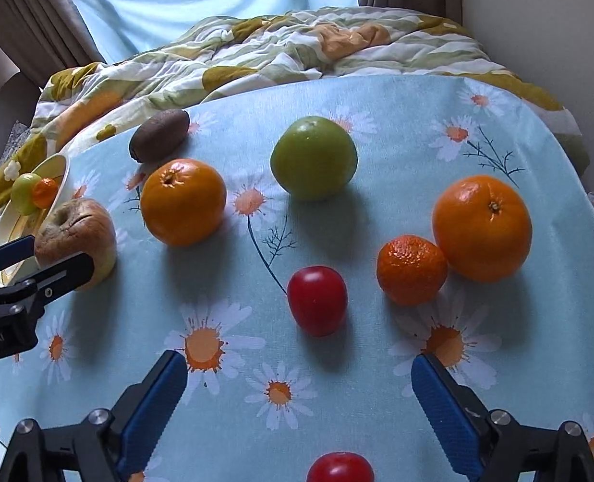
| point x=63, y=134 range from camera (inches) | 26.6 |
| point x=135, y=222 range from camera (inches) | 8.8 |
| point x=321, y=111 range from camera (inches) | 9.7 |
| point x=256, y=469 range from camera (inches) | 4.6 |
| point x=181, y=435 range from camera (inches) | 5.2 |
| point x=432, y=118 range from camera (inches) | 8.8 |
